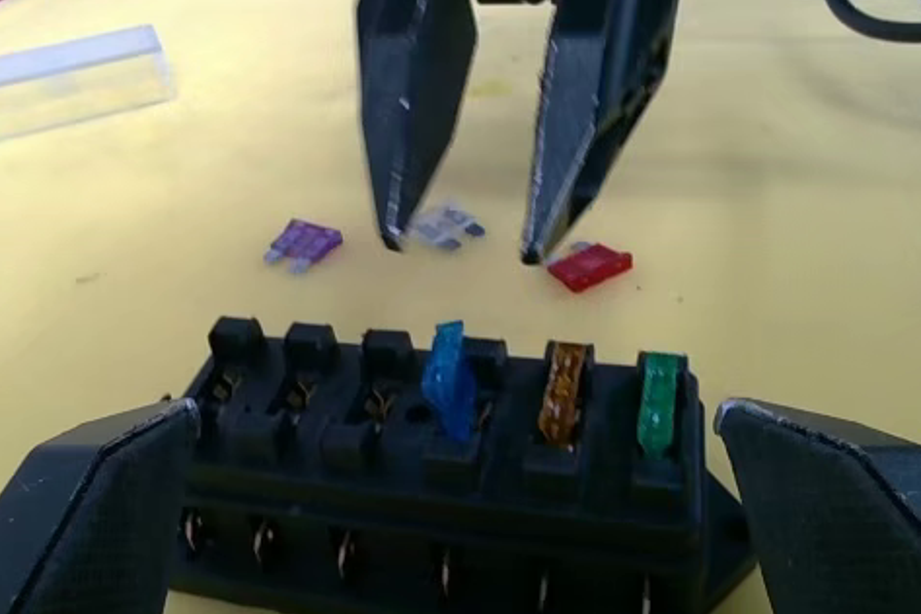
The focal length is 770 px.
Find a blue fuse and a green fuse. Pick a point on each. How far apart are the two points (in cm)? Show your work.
Blue fuse: at (446, 377), depth ≈ 13.3 cm
Green fuse: at (663, 367), depth ≈ 12.7 cm
Gap across the image ≈ 3.6 cm
Depth gap = 13.3 - 12.7 = 0.6 cm
Distance = sqrt(gap across the image^2 + depth gap^2) = sqrt(3.6^2 + 0.6^2) = 3.6 cm
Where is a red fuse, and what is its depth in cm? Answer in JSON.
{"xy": [589, 268], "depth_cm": 20.9}
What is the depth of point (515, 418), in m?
0.135
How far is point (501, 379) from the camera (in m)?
0.139
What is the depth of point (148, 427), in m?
0.087
